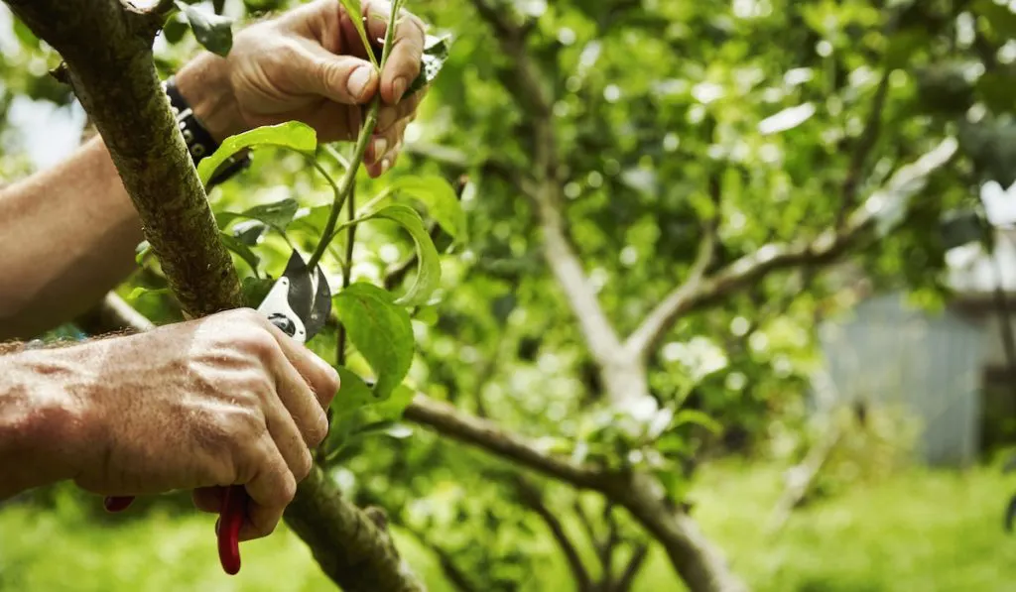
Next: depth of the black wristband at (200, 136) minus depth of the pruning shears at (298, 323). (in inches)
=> 5 inches
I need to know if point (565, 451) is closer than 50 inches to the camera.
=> Yes
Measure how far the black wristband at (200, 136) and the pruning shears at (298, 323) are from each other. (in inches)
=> 7 inches
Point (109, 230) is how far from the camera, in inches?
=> 27 inches
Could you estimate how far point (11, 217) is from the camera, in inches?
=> 28 inches
